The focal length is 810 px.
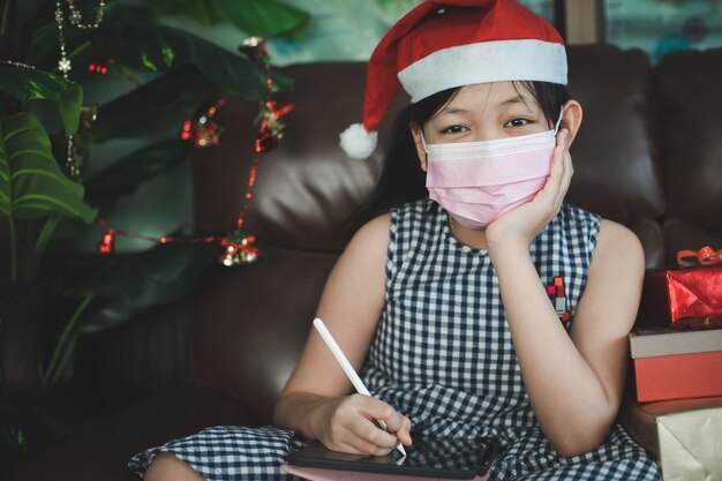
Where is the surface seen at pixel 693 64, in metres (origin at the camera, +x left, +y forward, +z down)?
(-0.64, 1.56, -0.34)

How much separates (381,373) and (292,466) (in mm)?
374

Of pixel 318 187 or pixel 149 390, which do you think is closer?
pixel 318 187

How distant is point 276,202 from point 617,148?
667mm

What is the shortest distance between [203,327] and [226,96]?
472 mm

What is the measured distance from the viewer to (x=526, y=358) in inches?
44.4

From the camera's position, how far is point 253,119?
5.37 ft

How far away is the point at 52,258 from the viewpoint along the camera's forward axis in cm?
201

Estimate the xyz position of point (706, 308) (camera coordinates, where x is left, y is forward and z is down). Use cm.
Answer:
(-47, 111, 9)

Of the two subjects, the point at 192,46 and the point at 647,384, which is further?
the point at 192,46

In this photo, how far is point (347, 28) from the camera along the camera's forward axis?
1.99 meters

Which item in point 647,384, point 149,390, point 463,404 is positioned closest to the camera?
point 647,384

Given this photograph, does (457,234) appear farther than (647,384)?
Yes

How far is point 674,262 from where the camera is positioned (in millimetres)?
1544

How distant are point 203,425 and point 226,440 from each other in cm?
28

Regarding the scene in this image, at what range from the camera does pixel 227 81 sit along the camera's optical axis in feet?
4.83

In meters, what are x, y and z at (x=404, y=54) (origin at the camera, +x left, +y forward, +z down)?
(-0.07, 1.28, -0.29)

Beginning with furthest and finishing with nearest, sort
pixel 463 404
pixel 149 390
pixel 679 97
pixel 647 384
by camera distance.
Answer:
pixel 149 390 → pixel 679 97 → pixel 463 404 → pixel 647 384

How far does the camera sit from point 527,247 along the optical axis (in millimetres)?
1185

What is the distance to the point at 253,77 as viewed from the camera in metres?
1.51

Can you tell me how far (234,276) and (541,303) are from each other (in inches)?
28.3

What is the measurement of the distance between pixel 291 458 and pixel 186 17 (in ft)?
4.38

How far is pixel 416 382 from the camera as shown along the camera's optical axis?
1.34m
